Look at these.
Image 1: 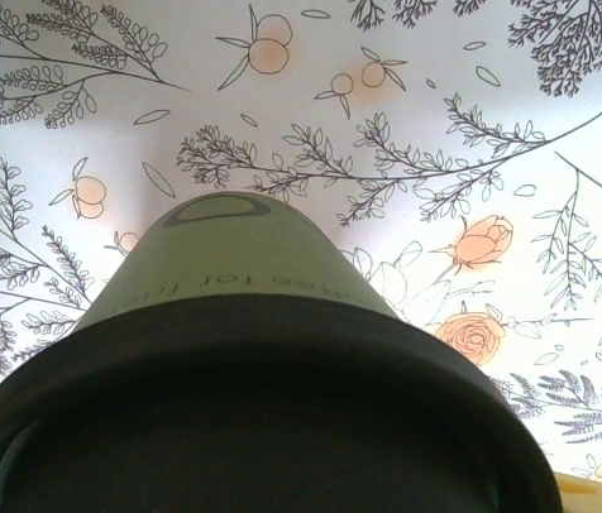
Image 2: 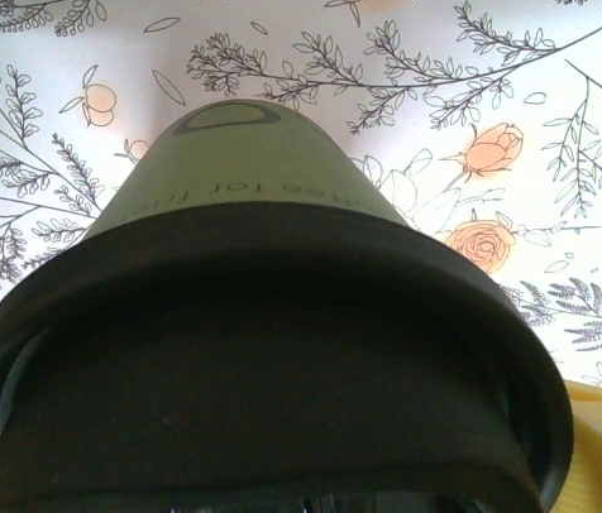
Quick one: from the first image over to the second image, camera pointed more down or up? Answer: down
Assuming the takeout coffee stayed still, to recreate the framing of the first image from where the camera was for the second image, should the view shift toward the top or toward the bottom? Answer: toward the top
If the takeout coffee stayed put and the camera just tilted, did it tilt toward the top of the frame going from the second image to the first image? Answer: yes
